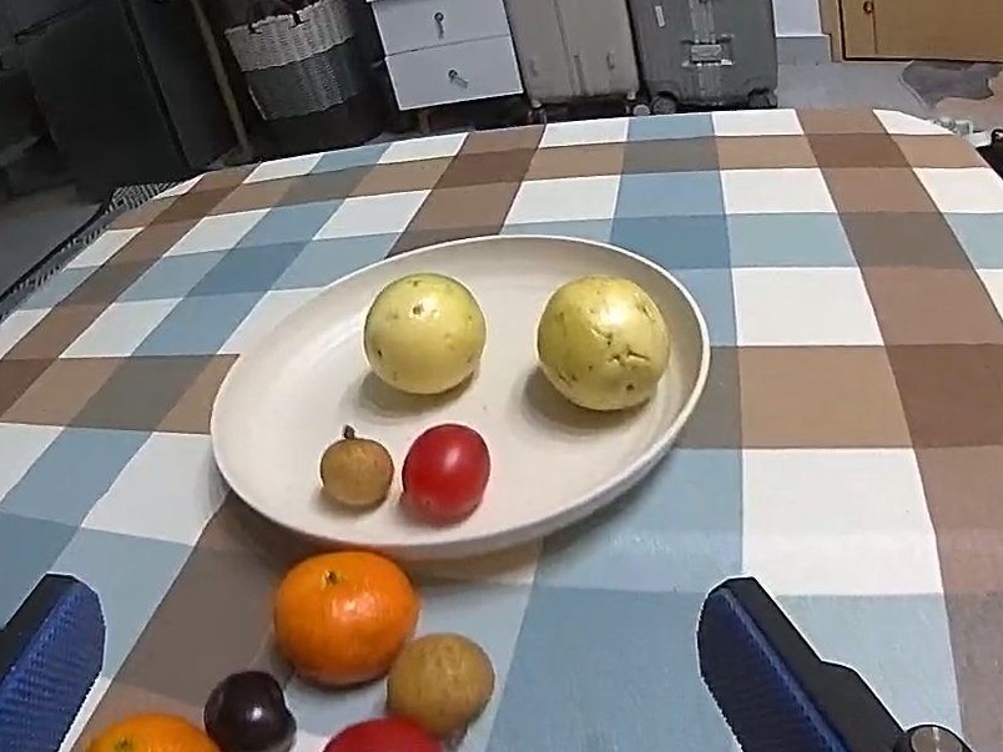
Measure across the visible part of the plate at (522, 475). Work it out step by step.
Actual size ≈ 19.2 cm
Edges: (215, 460), (707, 337)
Size in the image = √((707 − 215)² + (460 − 337)²) = 507 px
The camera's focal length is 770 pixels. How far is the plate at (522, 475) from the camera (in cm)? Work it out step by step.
Distance from the camera = focal length × actual size / size in the image = 770 × 19.2 / 507 = 29.2 cm
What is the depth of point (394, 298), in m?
0.30
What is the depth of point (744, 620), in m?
0.10
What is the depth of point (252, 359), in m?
0.34
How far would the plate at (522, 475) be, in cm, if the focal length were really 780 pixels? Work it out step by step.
Distance from the camera = focal length × actual size / size in the image = 780 × 19.2 / 507 = 29.5 cm
